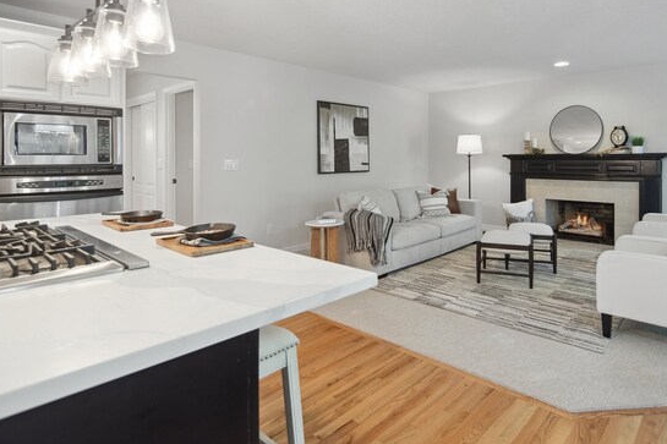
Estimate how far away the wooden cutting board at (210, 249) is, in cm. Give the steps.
Endpoints: (158, 245), (253, 245)
True span ≈ 33.5 cm
Apparent span = 253 − 158 = 95 px
Focal length ≈ 410 px
Distance = focal length × true span / apparent span = 410 × 33.5 / 95 = 144.6 cm
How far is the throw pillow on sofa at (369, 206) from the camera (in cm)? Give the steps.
Endpoints: (357, 206), (382, 212)
True span ≈ 26.1 cm
Apparent span = √((382 − 357)² + (212 − 206)²) = 26 px
Distance = focal length × true span / apparent span = 410 × 26.1 / 26 = 411.6 cm
